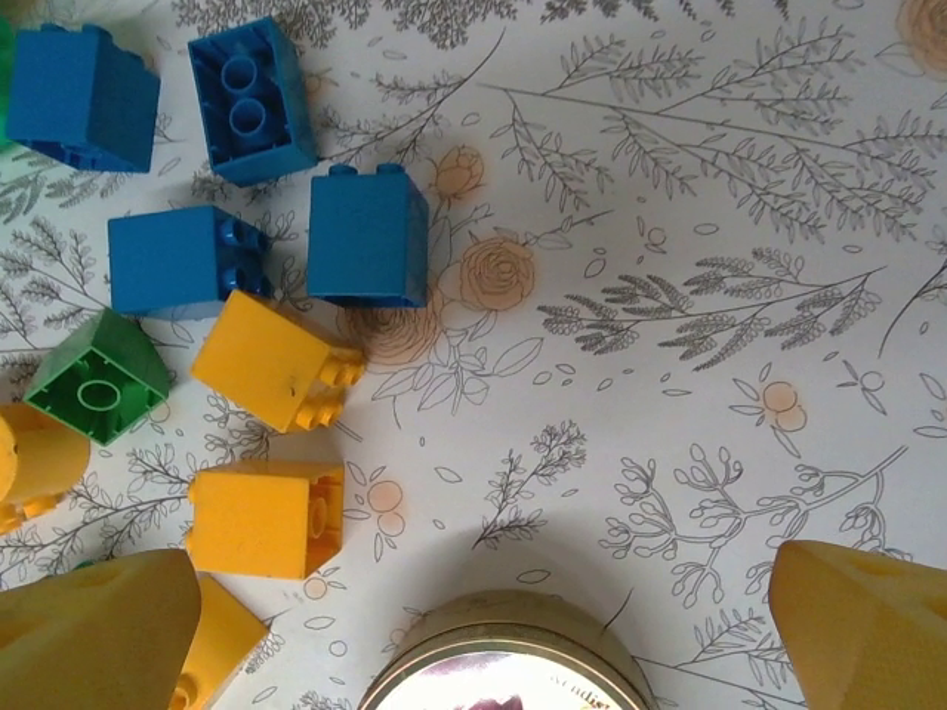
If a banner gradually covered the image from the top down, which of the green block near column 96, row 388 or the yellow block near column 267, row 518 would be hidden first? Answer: the green block
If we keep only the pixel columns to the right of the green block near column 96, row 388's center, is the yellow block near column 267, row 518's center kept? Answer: yes
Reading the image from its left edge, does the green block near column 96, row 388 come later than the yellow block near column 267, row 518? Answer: no
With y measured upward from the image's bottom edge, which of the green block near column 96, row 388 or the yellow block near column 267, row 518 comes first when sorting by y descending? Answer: the green block
